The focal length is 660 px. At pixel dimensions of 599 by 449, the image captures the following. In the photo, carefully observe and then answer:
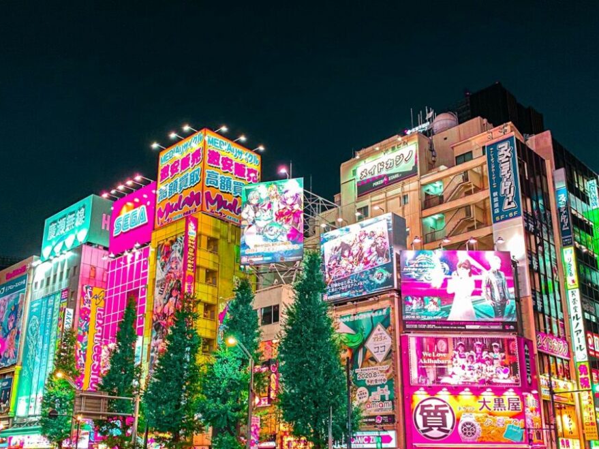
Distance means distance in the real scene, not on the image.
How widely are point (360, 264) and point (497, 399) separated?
13.2 metres

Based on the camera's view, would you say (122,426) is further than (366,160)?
No

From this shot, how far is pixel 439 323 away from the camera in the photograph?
43.9 m

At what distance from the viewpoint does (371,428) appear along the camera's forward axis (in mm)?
42921

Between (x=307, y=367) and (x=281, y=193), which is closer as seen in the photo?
(x=307, y=367)

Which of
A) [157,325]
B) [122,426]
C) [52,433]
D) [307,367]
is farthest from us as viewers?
[157,325]

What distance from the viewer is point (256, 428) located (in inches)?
1709

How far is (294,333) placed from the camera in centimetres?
3183

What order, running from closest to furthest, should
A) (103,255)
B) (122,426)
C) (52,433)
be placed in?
(122,426) < (52,433) < (103,255)

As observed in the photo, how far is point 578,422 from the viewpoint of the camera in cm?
4824

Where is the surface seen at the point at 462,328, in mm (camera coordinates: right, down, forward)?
(10778, 6901, 43774)

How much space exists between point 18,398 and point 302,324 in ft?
162

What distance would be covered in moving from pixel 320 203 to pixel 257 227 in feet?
27.8

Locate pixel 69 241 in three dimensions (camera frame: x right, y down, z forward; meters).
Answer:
(-24.94, 1.85, 71.96)

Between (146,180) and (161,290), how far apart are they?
1590 centimetres

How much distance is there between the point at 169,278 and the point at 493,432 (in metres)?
30.4

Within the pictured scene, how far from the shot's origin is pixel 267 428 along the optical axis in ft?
156

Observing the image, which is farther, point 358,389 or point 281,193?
point 281,193

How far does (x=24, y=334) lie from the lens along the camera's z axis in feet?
237

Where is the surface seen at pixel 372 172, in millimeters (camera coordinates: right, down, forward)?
(6789, -4824, 61632)

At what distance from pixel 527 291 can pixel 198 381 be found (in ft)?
80.8

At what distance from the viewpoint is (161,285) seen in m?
58.9

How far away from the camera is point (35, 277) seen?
2969 inches
